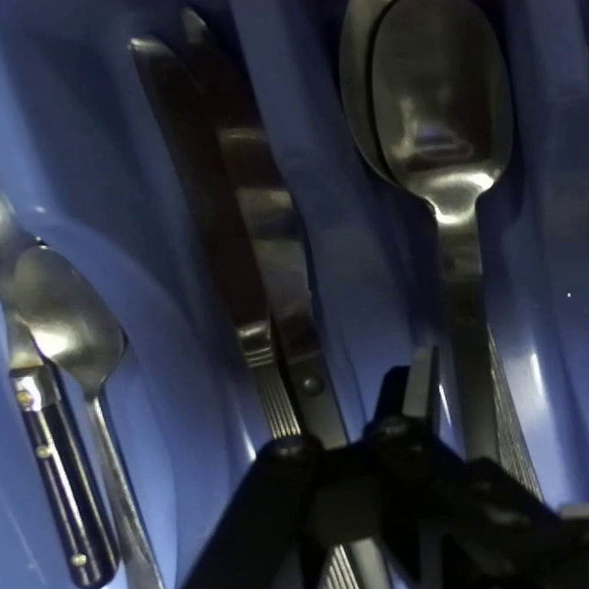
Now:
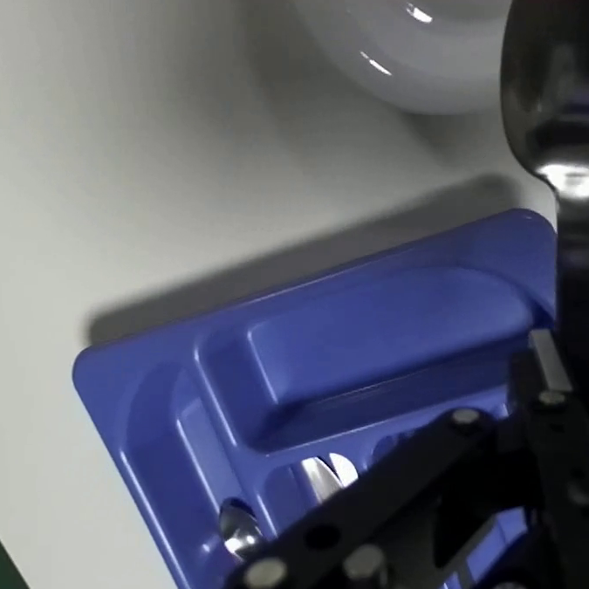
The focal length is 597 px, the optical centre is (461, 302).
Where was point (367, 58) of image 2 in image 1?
out of view
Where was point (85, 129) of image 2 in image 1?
out of view
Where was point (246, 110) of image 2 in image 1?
out of view
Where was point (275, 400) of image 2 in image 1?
out of view
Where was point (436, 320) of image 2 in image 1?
out of view
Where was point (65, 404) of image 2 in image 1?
out of view
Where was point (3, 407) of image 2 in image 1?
out of view
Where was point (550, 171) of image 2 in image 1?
moved
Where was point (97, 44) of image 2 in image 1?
out of view
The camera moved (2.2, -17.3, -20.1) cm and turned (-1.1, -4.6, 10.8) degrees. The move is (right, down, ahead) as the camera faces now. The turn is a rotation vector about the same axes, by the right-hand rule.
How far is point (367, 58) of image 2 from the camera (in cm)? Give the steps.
Match in image 1: out of view, so can't triangulate
Depth ≈ 33.3 cm
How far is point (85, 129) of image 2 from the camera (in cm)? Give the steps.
Match in image 1: out of view, so can't triangulate
Depth ≈ 35.3 cm
